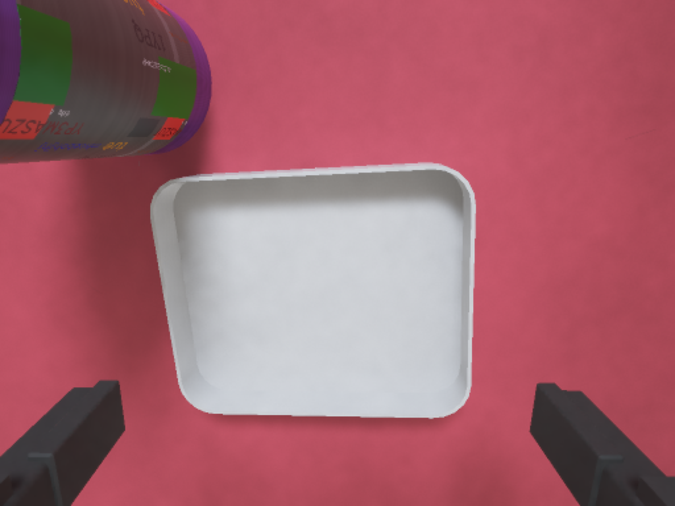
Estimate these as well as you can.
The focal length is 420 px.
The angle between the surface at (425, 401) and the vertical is 0°.
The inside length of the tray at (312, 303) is 132 mm.
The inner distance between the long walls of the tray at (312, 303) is 110 mm.
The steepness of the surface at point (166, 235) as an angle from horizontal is 90°.
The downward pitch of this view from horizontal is 74°.
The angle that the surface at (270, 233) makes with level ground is 0°.
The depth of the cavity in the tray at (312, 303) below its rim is 17 mm.
